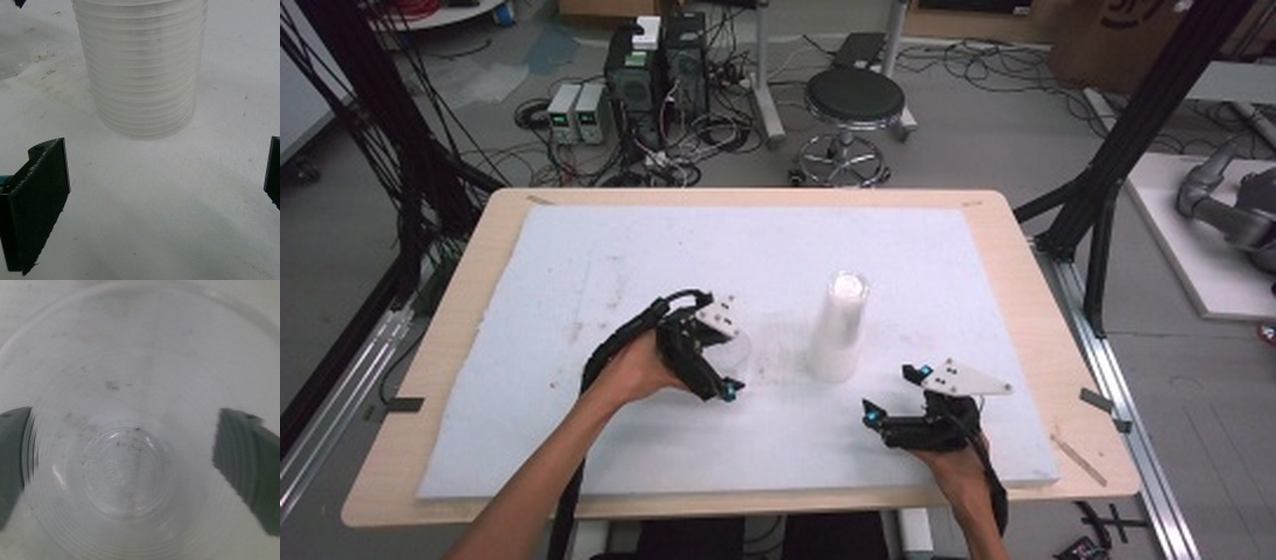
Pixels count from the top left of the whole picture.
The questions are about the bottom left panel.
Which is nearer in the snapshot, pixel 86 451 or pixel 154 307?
pixel 86 451

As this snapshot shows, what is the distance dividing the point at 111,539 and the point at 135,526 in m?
0.014

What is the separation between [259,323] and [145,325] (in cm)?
7.2

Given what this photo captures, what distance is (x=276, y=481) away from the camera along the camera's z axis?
0.259 feet

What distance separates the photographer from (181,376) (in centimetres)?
15.6

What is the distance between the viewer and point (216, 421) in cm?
15.0

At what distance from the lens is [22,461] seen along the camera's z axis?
13.0 centimetres

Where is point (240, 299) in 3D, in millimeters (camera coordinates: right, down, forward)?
(65, -79, 175)

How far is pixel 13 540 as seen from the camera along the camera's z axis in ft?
0.399

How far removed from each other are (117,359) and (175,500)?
8.7 centimetres

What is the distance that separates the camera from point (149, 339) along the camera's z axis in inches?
6.34

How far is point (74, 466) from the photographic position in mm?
135

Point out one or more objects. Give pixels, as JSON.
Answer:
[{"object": "single clear plastic cup", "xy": [146, 438]}]

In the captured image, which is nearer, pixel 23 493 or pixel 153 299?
pixel 23 493

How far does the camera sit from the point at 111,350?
0.157 meters

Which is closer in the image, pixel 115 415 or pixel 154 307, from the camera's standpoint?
pixel 115 415

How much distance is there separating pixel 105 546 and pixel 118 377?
0.306 feet

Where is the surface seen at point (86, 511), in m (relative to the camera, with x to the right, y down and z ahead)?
(-0.028, 0.048, 0.130)
